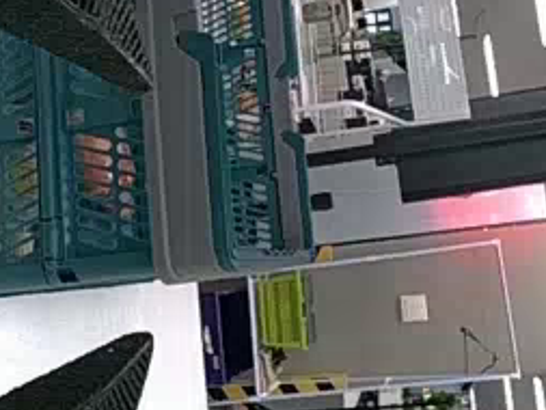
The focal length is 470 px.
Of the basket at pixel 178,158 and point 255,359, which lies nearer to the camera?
basket at pixel 178,158
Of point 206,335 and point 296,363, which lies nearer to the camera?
point 206,335
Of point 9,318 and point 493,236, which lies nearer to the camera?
point 9,318
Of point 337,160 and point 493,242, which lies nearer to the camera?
point 337,160
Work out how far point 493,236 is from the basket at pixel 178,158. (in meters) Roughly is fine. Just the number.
2.1
